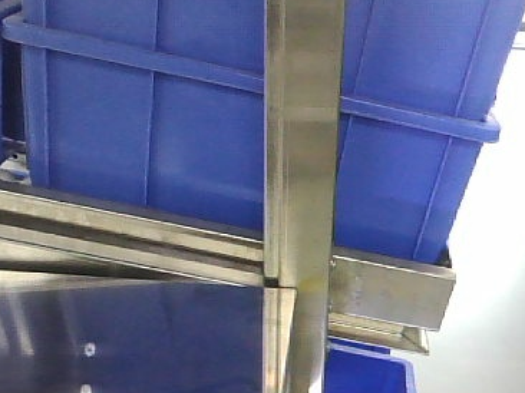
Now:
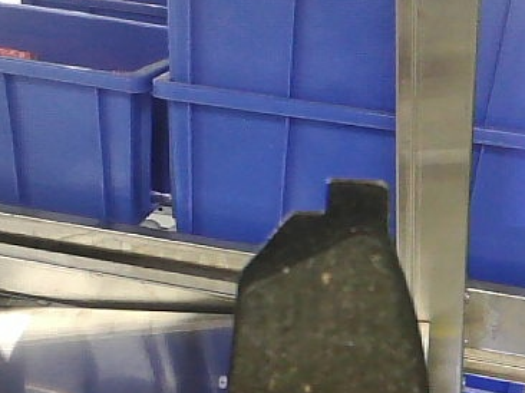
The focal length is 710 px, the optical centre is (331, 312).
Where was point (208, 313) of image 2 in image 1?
[68, 274]
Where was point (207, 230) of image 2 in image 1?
[66, 183]
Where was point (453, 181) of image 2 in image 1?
[321, 149]
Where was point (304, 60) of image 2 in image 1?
[171, 13]
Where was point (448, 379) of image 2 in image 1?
[312, 343]
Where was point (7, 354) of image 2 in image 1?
out of view
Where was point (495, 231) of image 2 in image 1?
[362, 199]
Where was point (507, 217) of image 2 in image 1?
[373, 186]
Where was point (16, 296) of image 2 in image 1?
out of view
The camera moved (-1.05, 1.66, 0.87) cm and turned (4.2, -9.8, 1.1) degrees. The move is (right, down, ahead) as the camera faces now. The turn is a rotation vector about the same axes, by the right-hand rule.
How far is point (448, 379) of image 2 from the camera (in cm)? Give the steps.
Match in image 1: (312, 343)
Lens distortion: small
With the camera's turn undone = (312, 343) rotated by (-4.2, 9.8, -1.1) degrees = (436, 395)
Disparity in y = 395 - 379 = 16 px
Pixels from centre = 395 - 312 = 83 px
Depth = (focal length × move down - pixels from centre × move ahead) / disparity = (710 × 1.66 - 83 × 0.87) / 16 = (1178.6 - 72.21) / 16 = 1106.39 / 16 = 69.1 cm
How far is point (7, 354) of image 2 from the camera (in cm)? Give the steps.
Match in image 1: out of view, so can't triangulate
Estimated depth ≈ 64.8 cm
